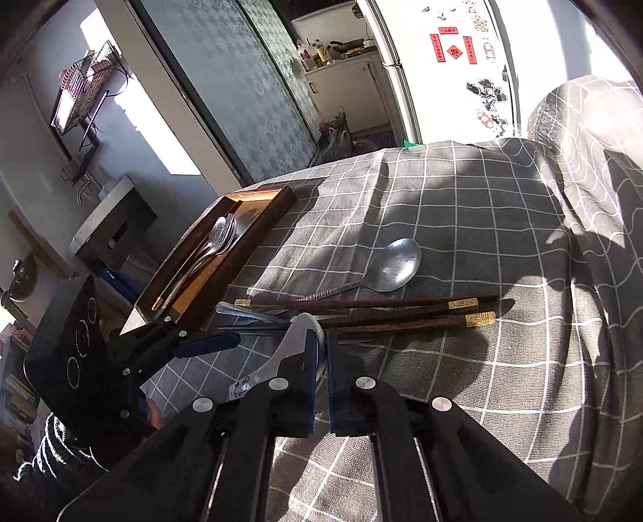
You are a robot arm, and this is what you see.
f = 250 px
less depth (the spot at pixel 225,278 vs the spot at pixel 211,166)	The spot at pixel 225,278.
less depth (the spot at pixel 417,274 vs the spot at pixel 453,135)	The spot at pixel 417,274.
less depth (the spot at pixel 352,389 vs the spot at pixel 419,172)	The spot at pixel 352,389.
line length the spot at pixel 333,219 to the spot at pixel 417,274	5.2 in.
